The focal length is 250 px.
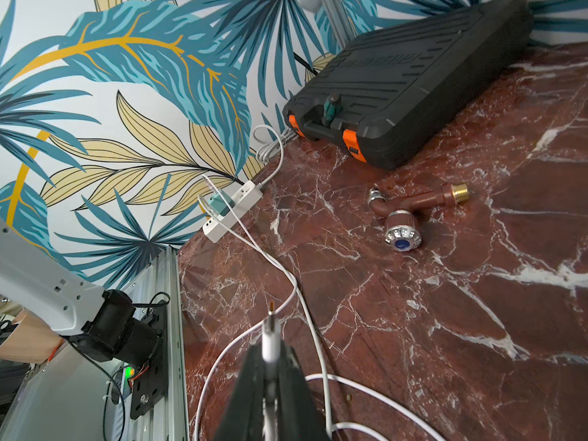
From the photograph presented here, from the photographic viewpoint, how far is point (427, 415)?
0.715ft

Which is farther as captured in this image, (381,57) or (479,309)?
(381,57)

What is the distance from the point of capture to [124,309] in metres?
0.38

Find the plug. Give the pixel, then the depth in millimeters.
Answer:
(271,336), 84 millimeters

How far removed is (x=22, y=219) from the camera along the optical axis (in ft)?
1.69

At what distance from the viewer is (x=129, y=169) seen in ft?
1.89

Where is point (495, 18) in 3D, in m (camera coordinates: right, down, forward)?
(0.270, -0.255, 0.363)

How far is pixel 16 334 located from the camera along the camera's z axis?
1.999 ft

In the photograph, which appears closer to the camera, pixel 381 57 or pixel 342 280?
pixel 342 280

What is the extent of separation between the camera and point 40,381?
611 millimetres

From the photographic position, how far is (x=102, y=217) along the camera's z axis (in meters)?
0.59

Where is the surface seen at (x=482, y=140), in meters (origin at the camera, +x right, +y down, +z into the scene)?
(0.244, -0.097, 0.351)

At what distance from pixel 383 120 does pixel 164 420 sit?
19.99 inches

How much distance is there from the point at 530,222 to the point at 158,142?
67.3cm

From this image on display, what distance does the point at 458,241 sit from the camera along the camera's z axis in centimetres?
28.9

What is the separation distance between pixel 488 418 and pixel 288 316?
208 mm

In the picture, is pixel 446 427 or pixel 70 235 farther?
pixel 70 235

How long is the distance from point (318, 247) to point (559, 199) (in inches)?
10.10
